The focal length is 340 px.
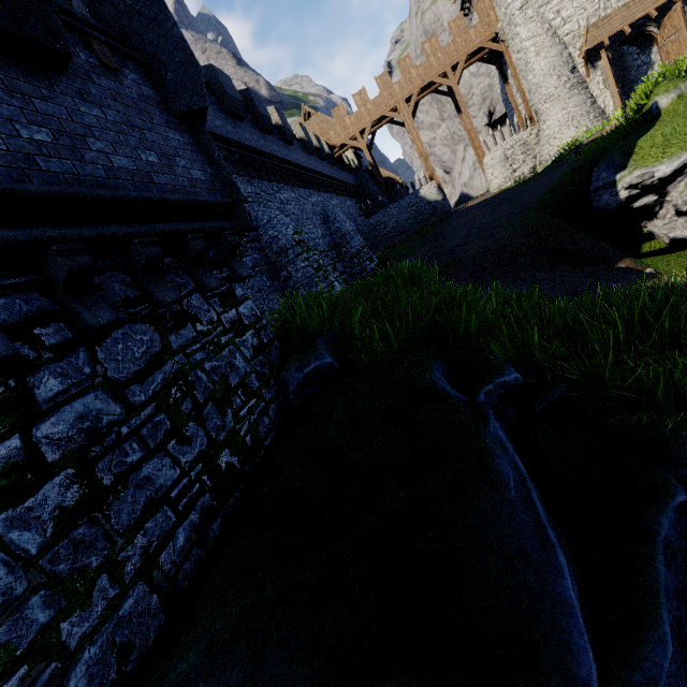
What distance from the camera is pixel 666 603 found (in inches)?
118

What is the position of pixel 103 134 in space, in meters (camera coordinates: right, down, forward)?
(-2.94, -2.56, 4.21)

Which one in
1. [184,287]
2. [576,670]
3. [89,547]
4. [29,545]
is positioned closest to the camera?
[576,670]

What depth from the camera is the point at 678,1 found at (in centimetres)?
1930

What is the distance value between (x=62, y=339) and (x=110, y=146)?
254cm

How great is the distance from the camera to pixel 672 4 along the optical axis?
19984 millimetres

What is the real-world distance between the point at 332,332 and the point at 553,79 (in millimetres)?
26357

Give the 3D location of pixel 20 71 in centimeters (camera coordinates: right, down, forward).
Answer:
(-334, -282, 356)

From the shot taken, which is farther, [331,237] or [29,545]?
[331,237]

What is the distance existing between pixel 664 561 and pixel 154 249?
643 cm

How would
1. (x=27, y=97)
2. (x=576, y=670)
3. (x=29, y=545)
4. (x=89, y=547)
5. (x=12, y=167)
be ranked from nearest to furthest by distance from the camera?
(x=576, y=670)
(x=29, y=545)
(x=89, y=547)
(x=12, y=167)
(x=27, y=97)

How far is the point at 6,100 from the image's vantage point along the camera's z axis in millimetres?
3303

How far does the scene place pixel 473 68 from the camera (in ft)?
154

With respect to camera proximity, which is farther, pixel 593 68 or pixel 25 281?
pixel 593 68

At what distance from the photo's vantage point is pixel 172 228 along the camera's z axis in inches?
186

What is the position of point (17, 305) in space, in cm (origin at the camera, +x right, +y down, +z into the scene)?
(-298, -35, 314)

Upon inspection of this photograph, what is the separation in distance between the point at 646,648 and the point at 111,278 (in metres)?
6.34

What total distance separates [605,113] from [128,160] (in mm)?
29550

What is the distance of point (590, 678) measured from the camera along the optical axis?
88.2 inches

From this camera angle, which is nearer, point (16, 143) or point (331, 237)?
point (16, 143)

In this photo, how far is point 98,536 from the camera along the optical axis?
2982 millimetres

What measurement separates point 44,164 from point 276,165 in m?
16.2

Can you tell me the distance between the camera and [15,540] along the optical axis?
2.54m
